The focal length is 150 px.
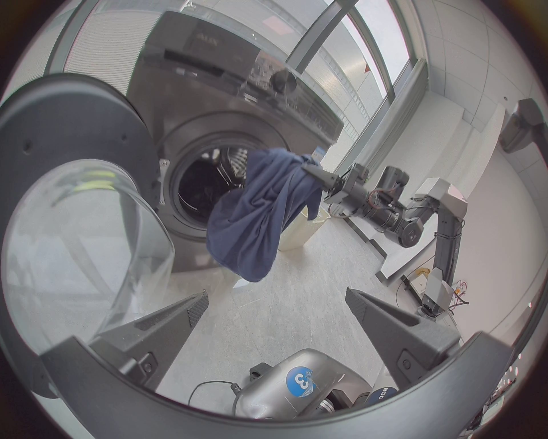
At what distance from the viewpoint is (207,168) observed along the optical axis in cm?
60.5

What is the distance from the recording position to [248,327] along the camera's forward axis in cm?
56.6

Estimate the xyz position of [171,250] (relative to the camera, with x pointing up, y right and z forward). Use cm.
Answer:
(-5.9, -18.9, 23.9)

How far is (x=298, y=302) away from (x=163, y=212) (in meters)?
0.817

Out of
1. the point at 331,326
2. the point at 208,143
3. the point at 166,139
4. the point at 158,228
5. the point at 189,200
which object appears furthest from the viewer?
the point at 331,326

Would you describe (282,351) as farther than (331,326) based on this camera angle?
No

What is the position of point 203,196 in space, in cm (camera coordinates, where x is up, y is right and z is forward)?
(9.0, -27.8, 54.9)

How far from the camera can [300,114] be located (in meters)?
0.334

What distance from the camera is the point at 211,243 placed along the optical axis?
1.017 ft

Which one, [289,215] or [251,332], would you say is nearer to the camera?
[289,215]

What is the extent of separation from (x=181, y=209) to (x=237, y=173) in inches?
16.05

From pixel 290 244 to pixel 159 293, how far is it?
898mm

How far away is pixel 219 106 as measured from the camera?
25.0cm

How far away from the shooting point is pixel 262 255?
301 mm

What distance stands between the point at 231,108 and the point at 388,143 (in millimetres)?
2358

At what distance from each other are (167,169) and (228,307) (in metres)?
0.602

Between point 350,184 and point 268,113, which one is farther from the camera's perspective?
point 268,113

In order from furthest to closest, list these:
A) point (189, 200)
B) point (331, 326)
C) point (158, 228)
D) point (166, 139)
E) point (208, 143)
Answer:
point (331, 326), point (189, 200), point (208, 143), point (166, 139), point (158, 228)

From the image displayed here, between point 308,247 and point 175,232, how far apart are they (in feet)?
3.580

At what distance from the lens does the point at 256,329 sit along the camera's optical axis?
576 millimetres

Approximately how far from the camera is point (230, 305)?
23.91 inches

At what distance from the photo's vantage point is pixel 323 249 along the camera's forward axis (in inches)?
55.28

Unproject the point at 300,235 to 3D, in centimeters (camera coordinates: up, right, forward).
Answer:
(-11.3, 19.3, 102.9)
